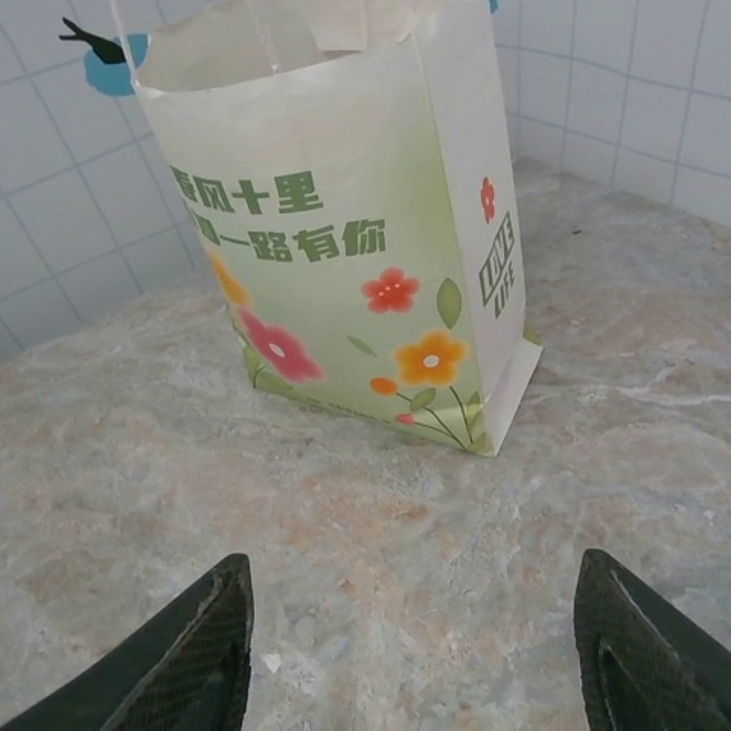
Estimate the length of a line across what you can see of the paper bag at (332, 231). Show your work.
Real size ~ 17.8 cm
Opposite edges: (206, 250), (515, 204)
Size in pixels = sqrt((515 - 206)**2 + (250 - 204)**2) = 312 px
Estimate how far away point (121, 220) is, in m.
0.634
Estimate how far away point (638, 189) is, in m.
0.654
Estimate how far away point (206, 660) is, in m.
0.074
